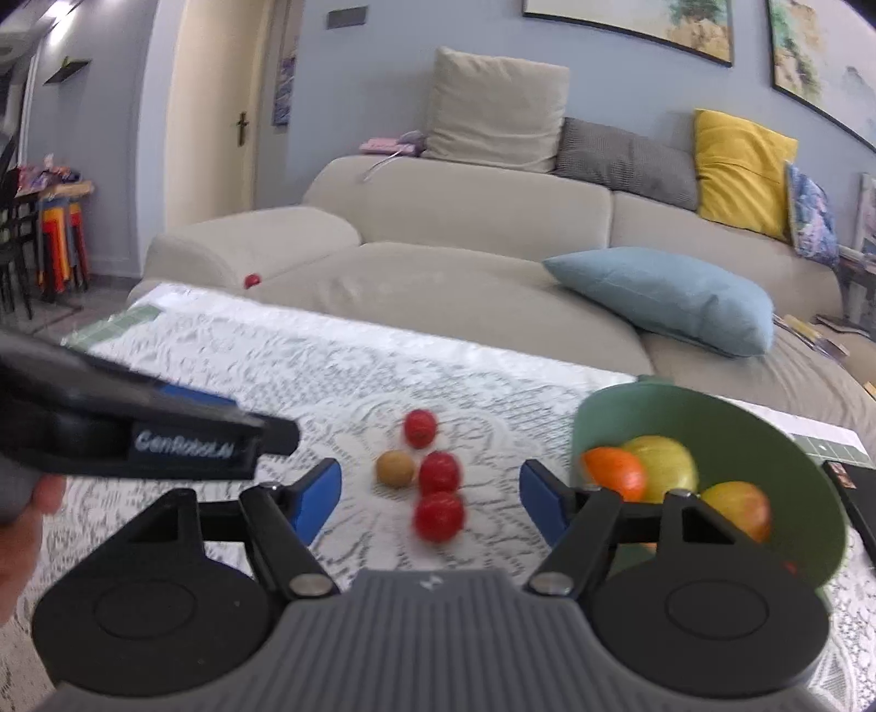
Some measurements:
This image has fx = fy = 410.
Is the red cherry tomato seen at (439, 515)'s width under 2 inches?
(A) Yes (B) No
A
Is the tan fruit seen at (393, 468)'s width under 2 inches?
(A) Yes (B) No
A
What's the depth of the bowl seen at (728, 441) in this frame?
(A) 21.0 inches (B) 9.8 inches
B
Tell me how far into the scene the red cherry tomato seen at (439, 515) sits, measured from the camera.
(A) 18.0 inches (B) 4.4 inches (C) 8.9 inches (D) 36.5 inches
C
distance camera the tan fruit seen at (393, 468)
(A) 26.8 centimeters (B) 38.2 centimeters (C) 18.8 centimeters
A
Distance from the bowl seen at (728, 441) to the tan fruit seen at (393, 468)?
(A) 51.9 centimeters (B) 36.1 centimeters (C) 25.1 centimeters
C
